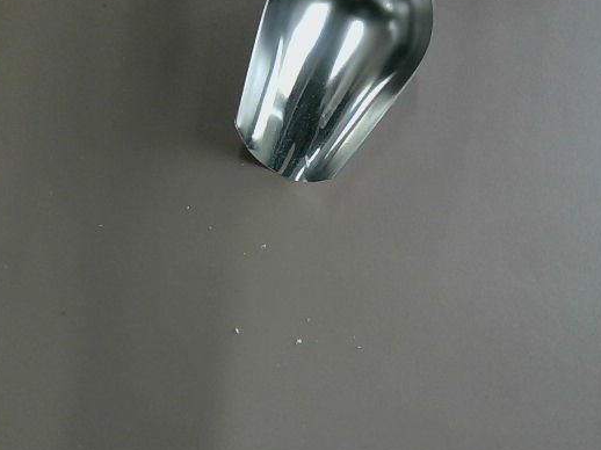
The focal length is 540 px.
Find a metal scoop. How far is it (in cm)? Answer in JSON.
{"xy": [333, 55], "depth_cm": 32.6}
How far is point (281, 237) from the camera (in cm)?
34.5
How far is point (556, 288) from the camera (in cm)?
36.0
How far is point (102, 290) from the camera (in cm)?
33.3
